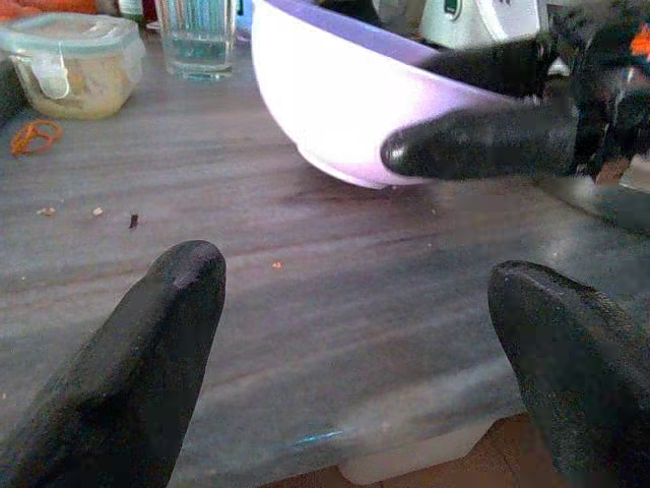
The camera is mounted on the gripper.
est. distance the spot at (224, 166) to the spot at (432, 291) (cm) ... 13.2
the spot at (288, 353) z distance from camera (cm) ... 12.8
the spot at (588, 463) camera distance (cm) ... 6.6
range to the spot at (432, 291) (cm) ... 15.9
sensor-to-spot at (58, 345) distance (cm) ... 12.1
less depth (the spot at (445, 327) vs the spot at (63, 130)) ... spot at (445, 327)
